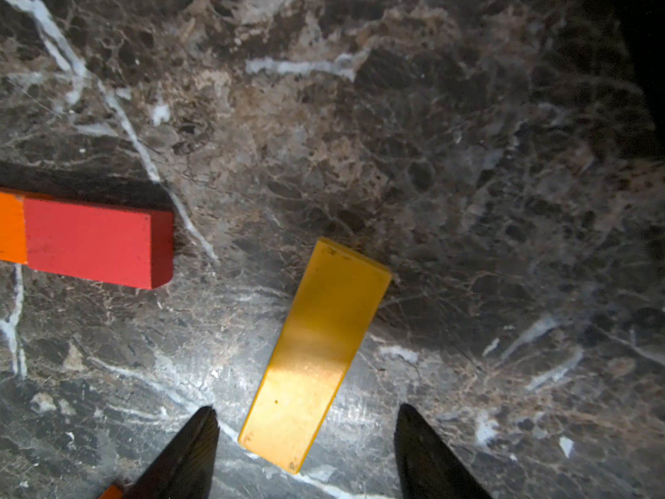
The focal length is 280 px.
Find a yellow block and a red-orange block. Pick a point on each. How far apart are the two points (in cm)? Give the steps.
Yellow block: at (345, 281), depth: about 10.3 cm
Red-orange block: at (103, 243), depth: about 11.6 cm
Offset in the image plane: about 9.9 cm
Depth offset = 11.6 - 10.3 = 1.3 cm
Total distance = sqrt(offset in the image plane^2 + depth offset^2) = sqrt(9.9^2 + 1.3^2) = 10.0 cm
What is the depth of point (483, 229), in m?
0.106
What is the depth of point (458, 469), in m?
0.067
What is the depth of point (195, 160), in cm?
11.9
